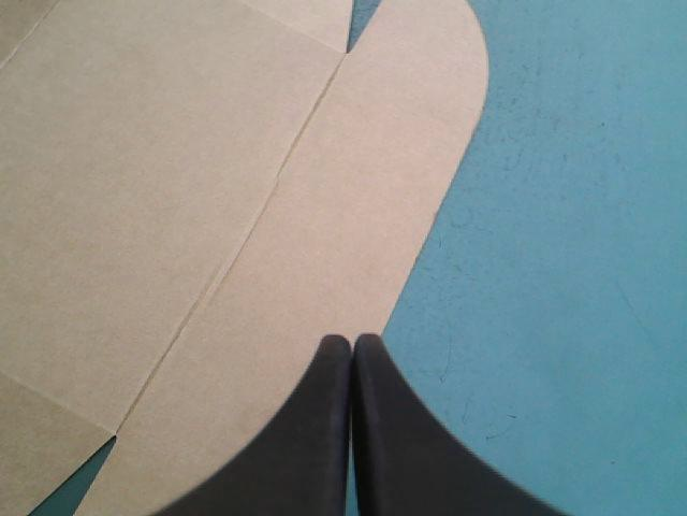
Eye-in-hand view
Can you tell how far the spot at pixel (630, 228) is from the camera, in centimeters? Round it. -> The distance between the lens and the spot at pixel (630, 228) is 35 cm.
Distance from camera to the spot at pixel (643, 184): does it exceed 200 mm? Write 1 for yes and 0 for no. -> 1
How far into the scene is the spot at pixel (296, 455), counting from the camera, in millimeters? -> The camera is separated from the spot at pixel (296, 455) by 73 mm.
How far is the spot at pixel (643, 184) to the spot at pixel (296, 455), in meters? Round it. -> Between the spot at pixel (643, 184) and the spot at pixel (296, 455), the distance is 0.37 m.
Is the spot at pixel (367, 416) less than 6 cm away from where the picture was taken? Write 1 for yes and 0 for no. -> 0
